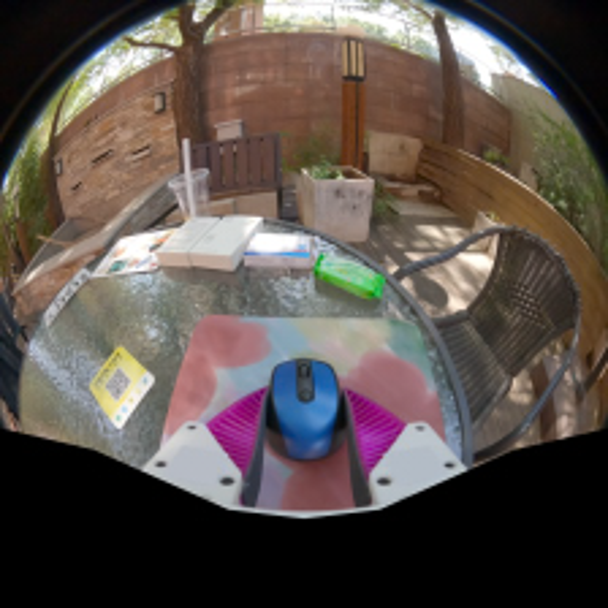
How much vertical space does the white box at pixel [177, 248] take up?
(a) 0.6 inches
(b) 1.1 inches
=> b
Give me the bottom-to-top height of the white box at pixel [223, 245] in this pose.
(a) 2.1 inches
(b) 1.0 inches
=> b
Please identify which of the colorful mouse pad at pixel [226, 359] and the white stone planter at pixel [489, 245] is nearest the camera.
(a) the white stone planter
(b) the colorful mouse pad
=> b
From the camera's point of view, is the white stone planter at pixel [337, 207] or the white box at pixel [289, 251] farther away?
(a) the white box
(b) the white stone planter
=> b
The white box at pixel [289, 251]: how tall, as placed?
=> 0.6 inches.
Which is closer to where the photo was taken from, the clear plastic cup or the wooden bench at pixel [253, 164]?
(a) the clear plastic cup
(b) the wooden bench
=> a
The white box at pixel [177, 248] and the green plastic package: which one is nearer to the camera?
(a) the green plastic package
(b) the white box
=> a
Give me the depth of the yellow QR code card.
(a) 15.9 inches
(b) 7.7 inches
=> b
